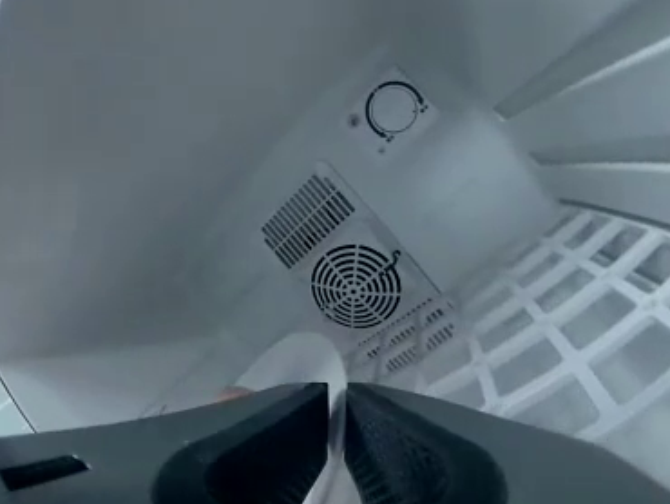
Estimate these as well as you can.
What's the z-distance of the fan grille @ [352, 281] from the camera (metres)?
0.245 m
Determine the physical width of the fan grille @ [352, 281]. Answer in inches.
3.3 in
